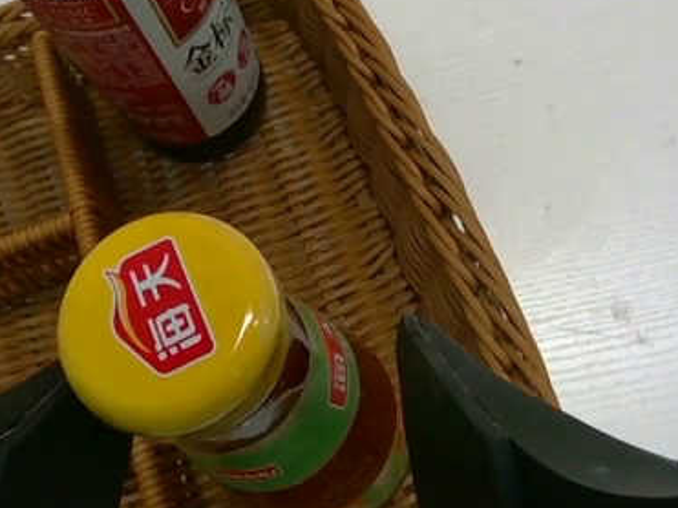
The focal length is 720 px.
Okay, how far behind pixel (477, 355) does pixel (591, 156) sit?
Answer: 76 millimeters farther.
Please report the distance between the lens and pixel (402, 499).
Answer: I'd say 267 millimeters.
Let me know the depth of pixel (609, 461).
Answer: That's 78 millimeters.
Which one's further back, pixel (212, 443) or pixel (519, 94)?
Answer: It would be pixel (519, 94).
what depth is pixel (649, 220) at
Answer: Around 305 millimeters.
